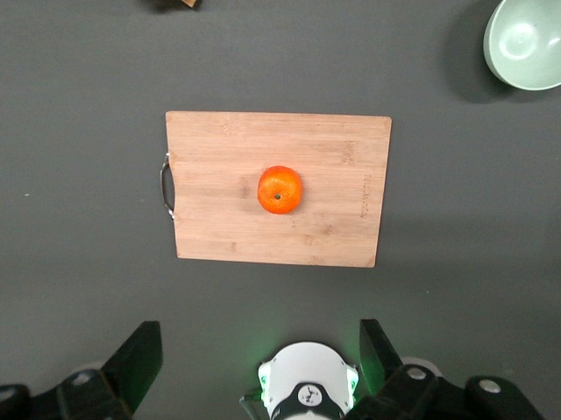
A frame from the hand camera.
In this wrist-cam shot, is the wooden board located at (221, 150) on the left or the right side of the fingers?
left

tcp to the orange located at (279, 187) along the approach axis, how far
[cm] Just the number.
31.3

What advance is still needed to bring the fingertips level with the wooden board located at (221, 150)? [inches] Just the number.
14.2

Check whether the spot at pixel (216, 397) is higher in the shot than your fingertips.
no

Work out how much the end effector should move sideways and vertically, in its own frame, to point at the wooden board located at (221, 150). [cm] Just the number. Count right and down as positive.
[-8.4, -12.6]

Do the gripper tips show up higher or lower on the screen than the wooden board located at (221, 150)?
lower

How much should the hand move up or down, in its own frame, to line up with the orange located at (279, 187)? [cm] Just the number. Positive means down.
-7.1

